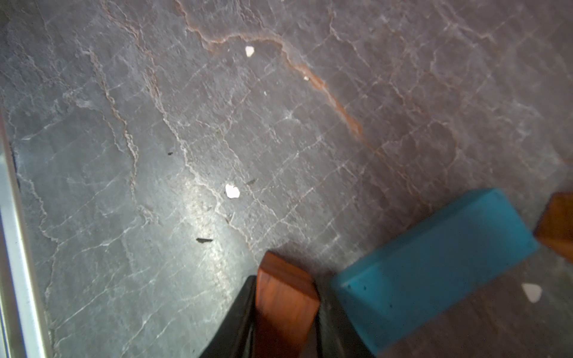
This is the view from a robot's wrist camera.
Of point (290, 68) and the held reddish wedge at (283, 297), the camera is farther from point (290, 68).
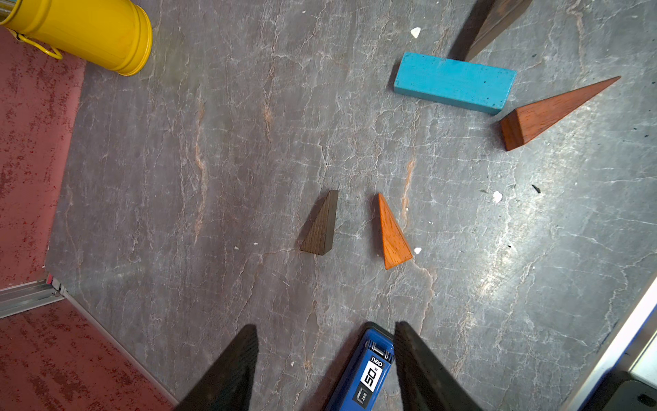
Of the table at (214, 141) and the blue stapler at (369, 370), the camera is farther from the table.
